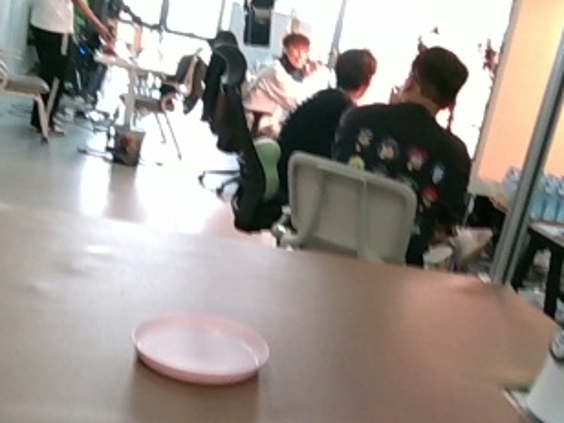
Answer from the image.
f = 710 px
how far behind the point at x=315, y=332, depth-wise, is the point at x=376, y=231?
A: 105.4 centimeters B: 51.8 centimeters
A
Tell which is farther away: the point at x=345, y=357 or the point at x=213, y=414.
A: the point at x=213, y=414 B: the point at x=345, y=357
B
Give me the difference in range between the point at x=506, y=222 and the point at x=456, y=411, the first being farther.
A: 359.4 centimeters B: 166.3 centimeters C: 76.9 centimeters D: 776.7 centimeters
C
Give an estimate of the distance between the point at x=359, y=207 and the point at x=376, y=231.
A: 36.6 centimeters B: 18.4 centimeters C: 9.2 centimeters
C
